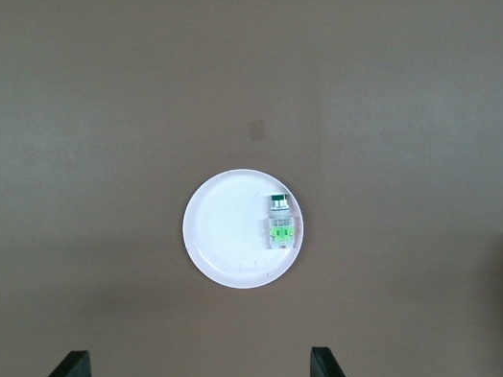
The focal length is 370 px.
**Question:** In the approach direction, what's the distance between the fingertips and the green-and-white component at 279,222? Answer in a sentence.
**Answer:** To be level with the green-and-white component at 279,222, the gripper must still advance 39.1 centimetres.

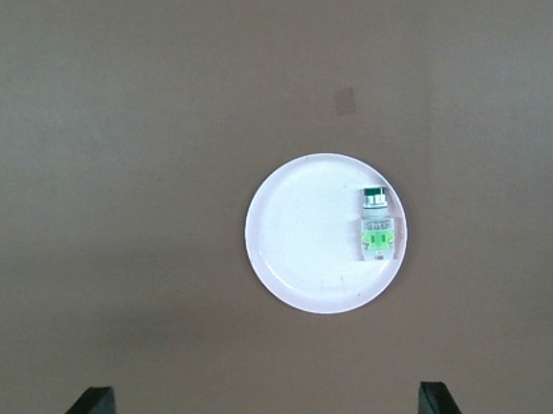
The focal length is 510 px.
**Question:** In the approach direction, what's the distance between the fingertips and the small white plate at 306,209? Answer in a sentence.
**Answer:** To be level with the small white plate at 306,209, the gripper must still advance 43.8 centimetres.

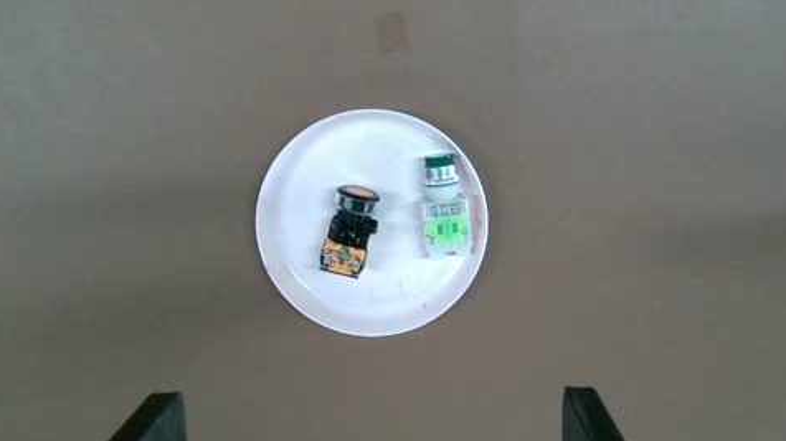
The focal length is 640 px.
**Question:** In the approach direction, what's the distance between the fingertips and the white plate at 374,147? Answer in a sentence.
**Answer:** To be level with the white plate at 374,147, the gripper must still advance 35.7 centimetres.

